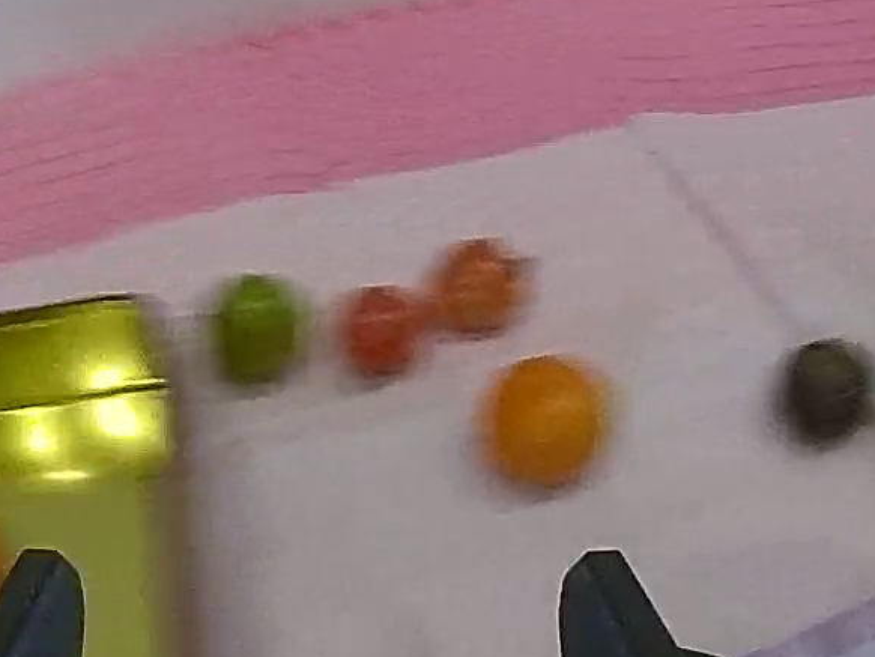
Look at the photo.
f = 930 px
Input: If the green fruit at pixel 256,326 is the target, which direction of camera turn would worsen the aim, right or left?
Output: right
Input: For someone facing the lens head-on, which arm, left or right, would have to reach across their body to touch the green fruit at pixel 256,326?
Output: left
